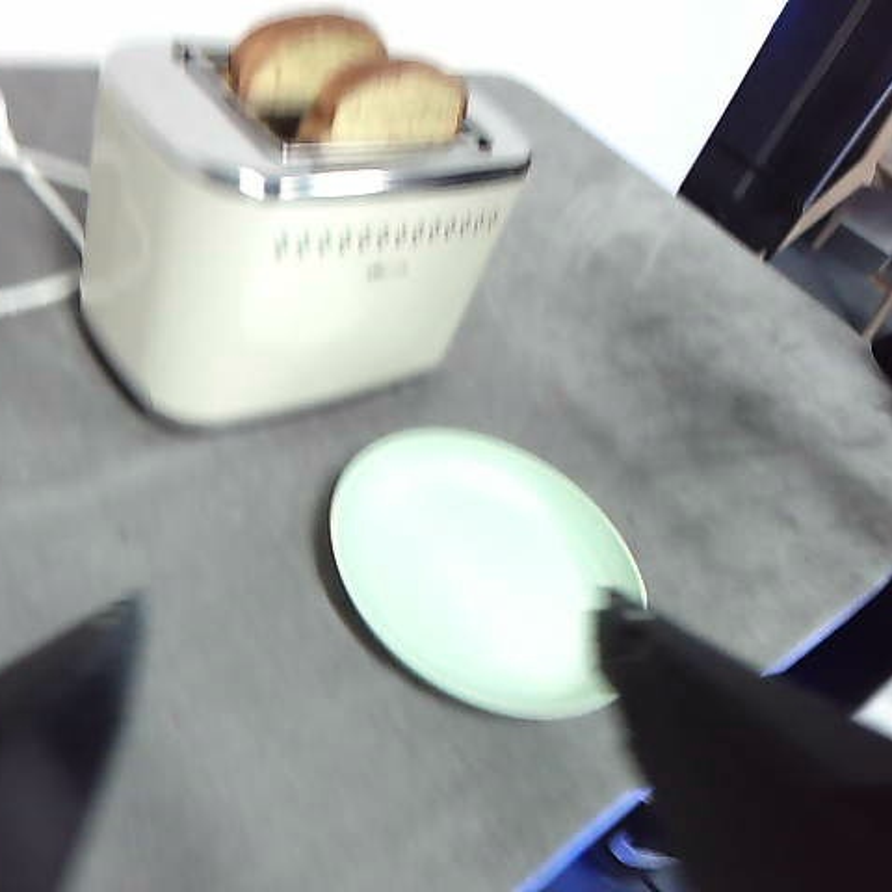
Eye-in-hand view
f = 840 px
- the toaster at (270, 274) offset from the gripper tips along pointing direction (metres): 0.333
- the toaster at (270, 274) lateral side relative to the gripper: left
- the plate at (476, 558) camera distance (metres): 0.522
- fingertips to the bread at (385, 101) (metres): 0.377
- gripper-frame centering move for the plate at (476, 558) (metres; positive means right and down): (0.065, 0.176)
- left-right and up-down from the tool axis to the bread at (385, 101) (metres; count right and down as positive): (0.007, -0.087)
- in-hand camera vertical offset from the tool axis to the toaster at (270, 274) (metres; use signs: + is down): -0.002
